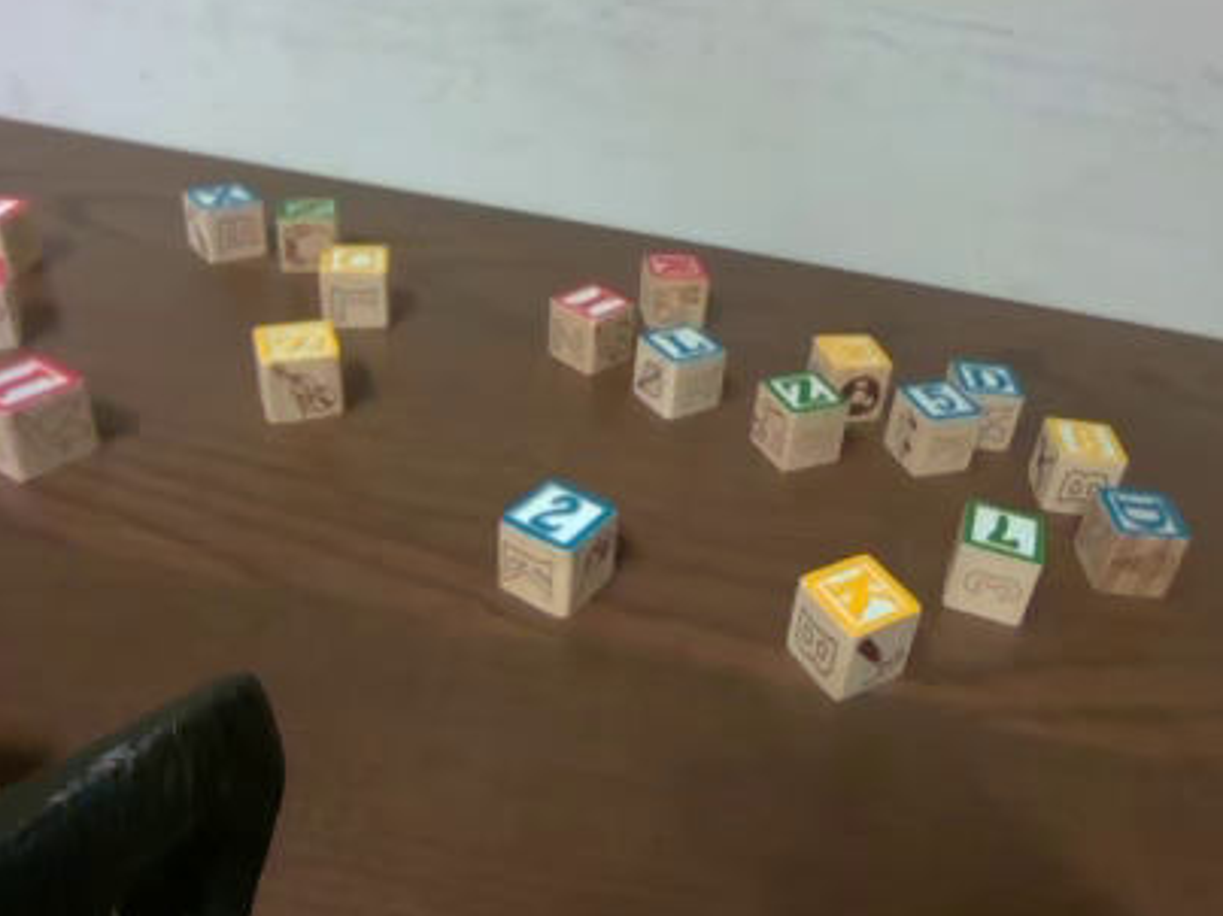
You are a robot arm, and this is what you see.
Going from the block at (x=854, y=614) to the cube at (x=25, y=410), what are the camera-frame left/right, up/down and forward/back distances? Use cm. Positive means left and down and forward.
(28.7, -6.4, 2.8)
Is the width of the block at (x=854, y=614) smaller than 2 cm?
No.
